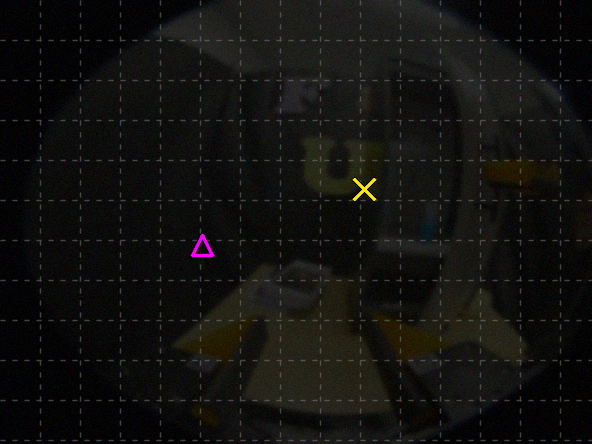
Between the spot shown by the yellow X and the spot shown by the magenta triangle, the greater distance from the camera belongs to the spot shown by the magenta triangle.
